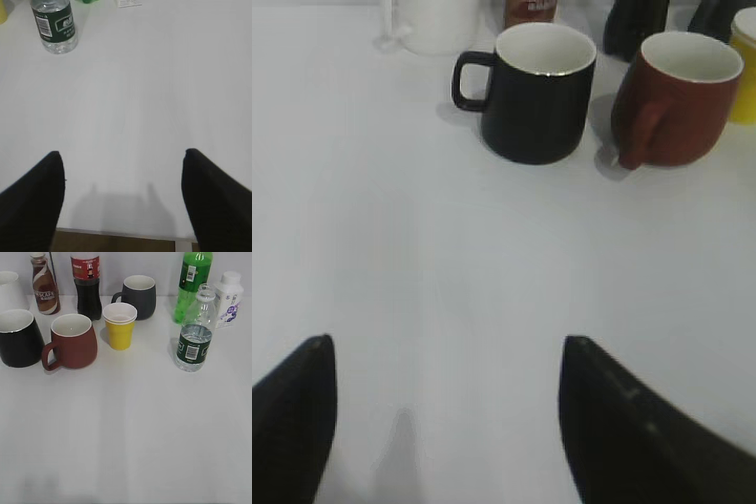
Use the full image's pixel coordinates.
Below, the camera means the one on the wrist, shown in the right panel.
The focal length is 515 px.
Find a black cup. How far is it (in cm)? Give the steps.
Position in the image: (534, 91)
Opposite edges: (508, 160), (532, 21)
Size in pixels = √((532 - 508)² + (160 - 21)²) = 141 px
Physical size ≈ 11.8 cm
Distance from the camera = focal length × physical size / size in pixels = 515 × 11.8 / 141 = 43.1 cm
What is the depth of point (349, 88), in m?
0.523
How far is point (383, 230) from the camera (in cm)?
39.3
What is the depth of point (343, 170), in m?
0.439
